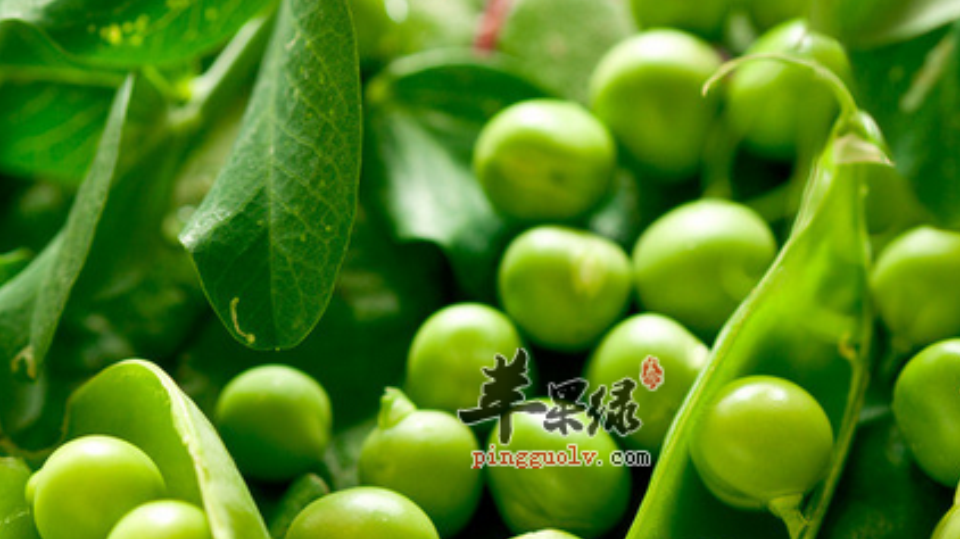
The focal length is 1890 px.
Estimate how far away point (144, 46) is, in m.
0.133
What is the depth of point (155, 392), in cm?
11.8
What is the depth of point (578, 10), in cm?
15.9
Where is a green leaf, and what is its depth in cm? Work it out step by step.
Pixel: (58, 264)
Endpoints: (5, 362), (135, 78)
Span in the image = sqrt((135 - 5)**2 + (362 - 78)**2) = 312 px
True span ~ 2.2 cm
Distance from the camera = focal length * true span / span in the image = 1890 * 2.2 / 312 = 13.3 cm
